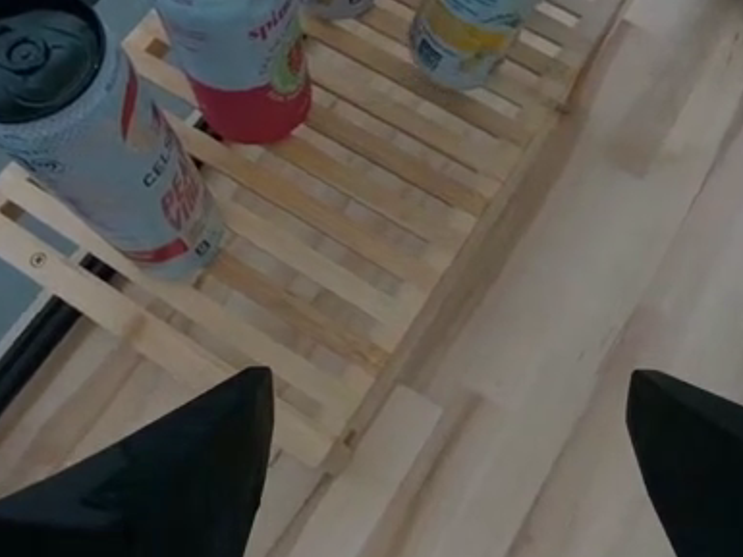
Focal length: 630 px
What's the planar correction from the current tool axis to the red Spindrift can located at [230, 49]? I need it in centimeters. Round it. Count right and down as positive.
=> (-9, -6)
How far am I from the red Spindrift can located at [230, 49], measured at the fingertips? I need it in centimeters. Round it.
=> 24
